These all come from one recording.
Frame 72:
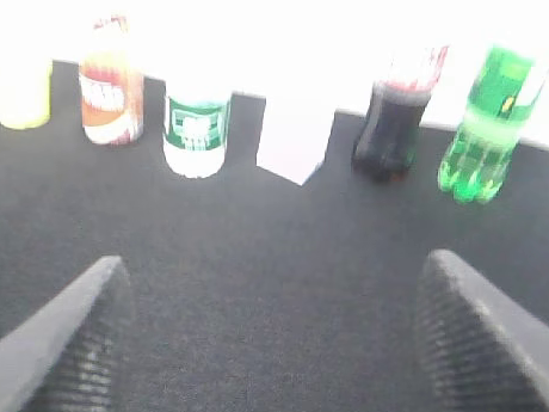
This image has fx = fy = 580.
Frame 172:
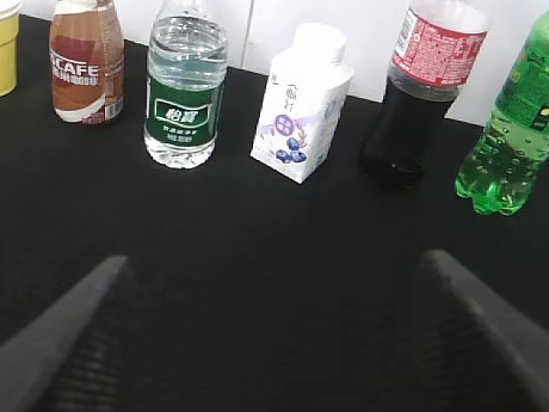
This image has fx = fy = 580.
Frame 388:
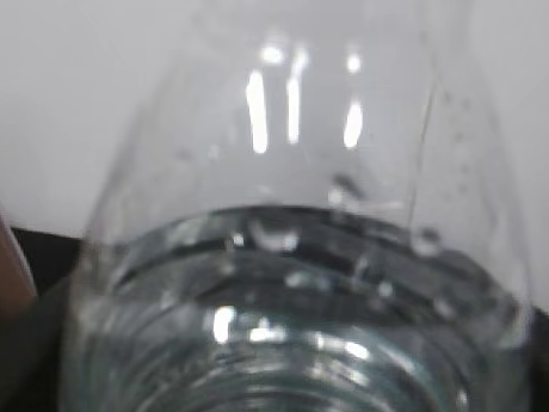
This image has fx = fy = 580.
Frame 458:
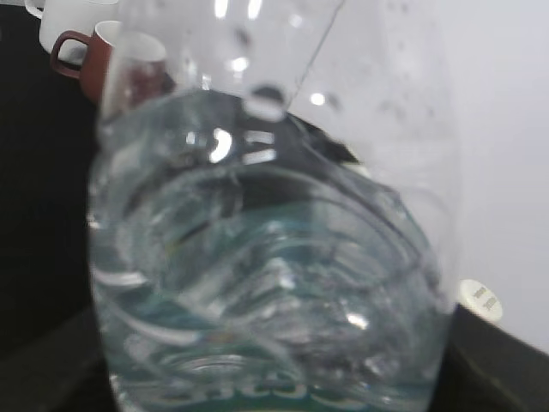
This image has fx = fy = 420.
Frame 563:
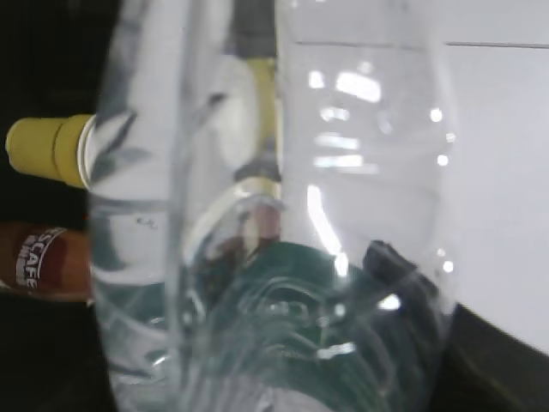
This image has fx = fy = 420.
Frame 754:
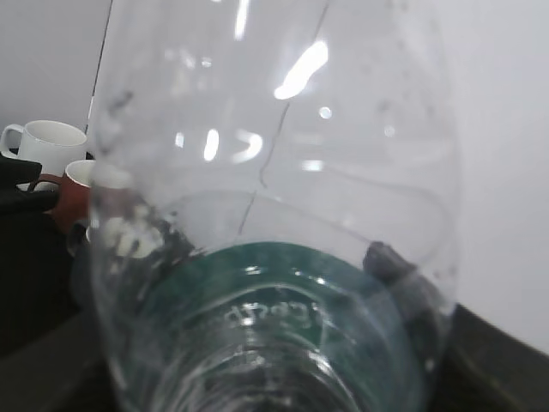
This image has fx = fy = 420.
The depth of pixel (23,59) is 60 cm.
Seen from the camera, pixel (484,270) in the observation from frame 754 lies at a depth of 41 cm.
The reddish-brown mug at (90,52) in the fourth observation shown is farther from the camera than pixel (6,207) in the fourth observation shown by 9 cm.
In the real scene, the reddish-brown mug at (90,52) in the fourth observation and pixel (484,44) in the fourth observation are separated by 38 cm, point to point.
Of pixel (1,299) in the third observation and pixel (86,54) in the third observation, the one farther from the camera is pixel (86,54) in the third observation.
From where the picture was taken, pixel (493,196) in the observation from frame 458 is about 39 cm away.
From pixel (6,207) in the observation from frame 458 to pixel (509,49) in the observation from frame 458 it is 44 cm.
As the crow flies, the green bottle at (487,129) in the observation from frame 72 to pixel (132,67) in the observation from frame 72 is 33 cm.
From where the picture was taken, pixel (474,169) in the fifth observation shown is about 41 cm away.
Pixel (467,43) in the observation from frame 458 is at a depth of 38 cm.
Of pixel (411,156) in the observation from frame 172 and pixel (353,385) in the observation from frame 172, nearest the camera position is pixel (353,385) in the observation from frame 172.
